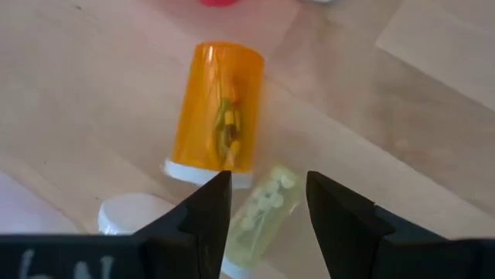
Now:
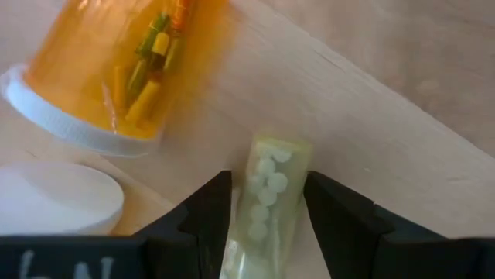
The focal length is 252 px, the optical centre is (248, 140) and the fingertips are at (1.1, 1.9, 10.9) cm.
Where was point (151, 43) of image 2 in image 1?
[223, 119]
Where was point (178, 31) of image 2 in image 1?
[235, 105]
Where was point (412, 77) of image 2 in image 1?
[390, 137]
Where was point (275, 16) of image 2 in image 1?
[292, 97]
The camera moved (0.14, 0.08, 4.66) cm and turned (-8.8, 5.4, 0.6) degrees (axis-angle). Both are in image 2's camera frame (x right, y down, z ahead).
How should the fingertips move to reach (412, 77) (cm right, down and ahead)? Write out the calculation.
In image 1: (390, 137)
Lens distortion: small
Corrected for the turn = (390, 137) rotated by (8.8, -5.4, -0.6) degrees = (362, 98)
Disparity in x = 362 − 412 = -50 px
Pixels from centre = 362 − 248 = 114 px
Depth = (focal length × move right − pixels from centre × move ahead) ÷ disparity = (252 × 0.14 − 114 × 4.66) ÷ (-50) = (35.28 − 531.24) ÷ (-50) = -495.96 ÷ (-50) = 9.9 cm
Right of the camera = (x − centre x) × depth ÷ focal length = (412 − 248) × 9.9 ÷ 252 = 6.4 cm
Down from the camera = (y − centre y) × depth ÷ focal length = (77 − 140) × 9.9 ÷ 252 = -2.5 cm
Offset = (right, down, depth) − fingertips = (6.4, -2.5, 9.9) − (1.1, 1.9, 10.9) = (5.3, -4.4, -1.0) cm
Between the fingers? no
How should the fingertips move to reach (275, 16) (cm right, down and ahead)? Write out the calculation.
In image 1: (292, 97)
Lens distortion: small
Corrected for the turn = (292, 97) rotated by (8.8, -5.4, -0.6) degrees = (268, 56)
Disparity in y = 56 − 16 = 40 px
Pixels from centre = 56 − 140 = -84 px
Depth = (focal length × move down − pixels from centre × move ahead) ÷ disparity = (252 × 0.08 − (-84) × 4.66) ÷ 40 = (20.16 − (-391.44)) ÷ 40 = 411.6 ÷ 40 = 10.3 cm
Right of the camera = (x − centre x) × depth ÷ focal length = (275 − 248) × 10.3 ÷ 252 = 1.1 cm
Down from the camera = (y − centre y) × depth ÷ focal length = (16 − 140) × 10.3 ÷ 252 = -5.1 cm
Offset = (right, down, depth) − fingertips = (1.1, -5.1, 10.3) − (1.1, 1.9, 10.9) = (0.0, -7.0, -0.6) cm
Between the fingers? no
